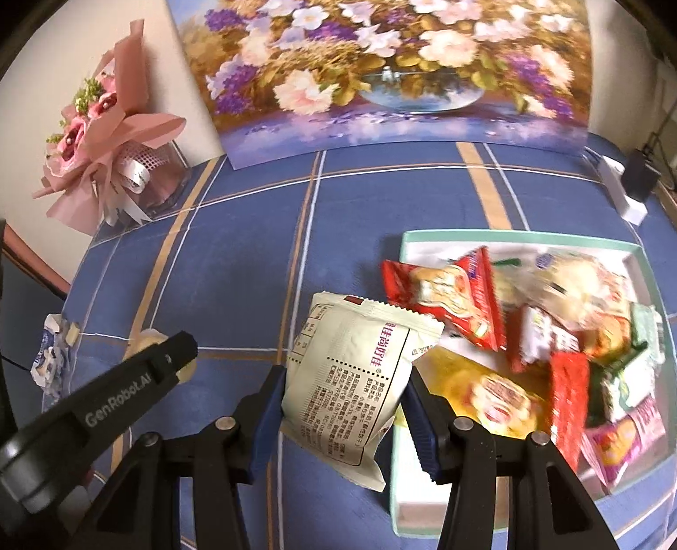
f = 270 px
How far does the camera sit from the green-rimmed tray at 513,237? 20.6 centimeters
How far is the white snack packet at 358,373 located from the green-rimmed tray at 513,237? 19.7 centimeters
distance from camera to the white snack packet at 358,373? 10.1 centimeters
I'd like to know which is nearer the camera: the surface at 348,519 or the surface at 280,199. the surface at 348,519
